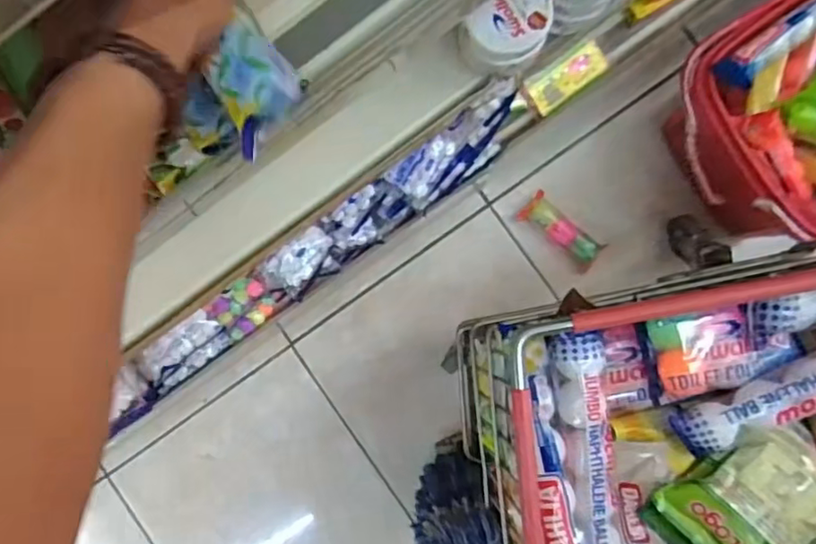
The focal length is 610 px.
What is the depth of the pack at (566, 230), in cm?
94.7
